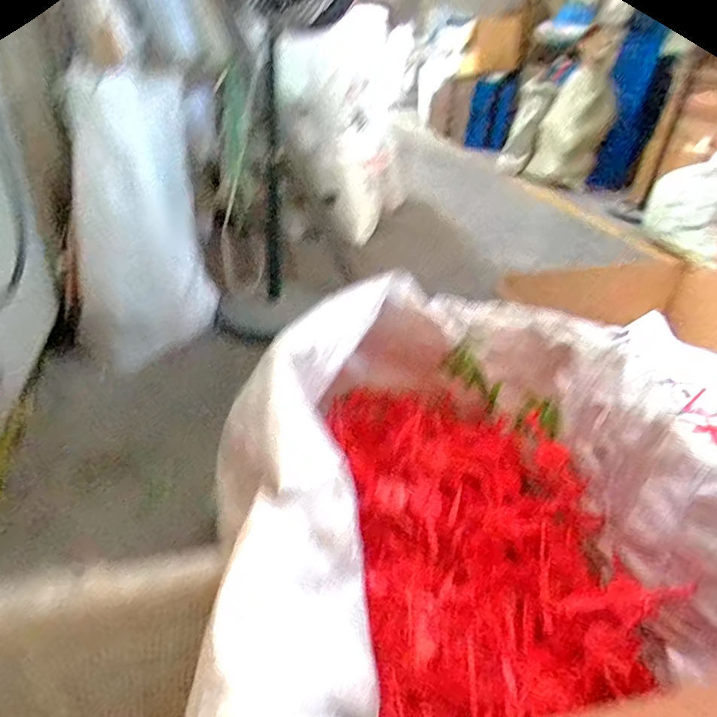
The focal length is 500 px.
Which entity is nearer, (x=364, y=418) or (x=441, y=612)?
(x=441, y=612)

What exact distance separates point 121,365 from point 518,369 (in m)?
0.868

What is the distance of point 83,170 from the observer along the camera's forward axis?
967 millimetres

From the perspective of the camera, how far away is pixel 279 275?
1.288 meters

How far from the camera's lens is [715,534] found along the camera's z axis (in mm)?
471

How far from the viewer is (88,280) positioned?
1070 millimetres

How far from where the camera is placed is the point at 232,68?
4.009 ft

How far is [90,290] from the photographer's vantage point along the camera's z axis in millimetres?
1073

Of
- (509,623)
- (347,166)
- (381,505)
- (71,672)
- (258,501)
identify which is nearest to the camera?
(258,501)

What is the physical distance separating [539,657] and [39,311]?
1.015m

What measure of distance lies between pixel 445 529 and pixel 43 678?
46.1cm

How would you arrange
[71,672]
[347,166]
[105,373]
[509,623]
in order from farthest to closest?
[347,166]
[105,373]
[509,623]
[71,672]

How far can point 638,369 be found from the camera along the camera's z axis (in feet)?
3.487

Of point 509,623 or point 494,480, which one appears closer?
point 509,623

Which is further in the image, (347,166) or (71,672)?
(347,166)

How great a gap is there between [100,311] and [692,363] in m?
1.243

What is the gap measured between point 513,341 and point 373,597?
41.1 centimetres

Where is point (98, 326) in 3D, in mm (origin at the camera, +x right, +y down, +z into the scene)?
(-577, -71, 1098)

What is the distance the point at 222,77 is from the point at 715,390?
4.187 ft

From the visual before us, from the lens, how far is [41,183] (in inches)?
39.18

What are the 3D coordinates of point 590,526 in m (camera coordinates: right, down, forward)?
(0.329, 0.239, 0.704)

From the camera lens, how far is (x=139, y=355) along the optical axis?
114.7 cm

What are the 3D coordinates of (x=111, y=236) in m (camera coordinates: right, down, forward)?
(-0.523, -0.258, 1.051)
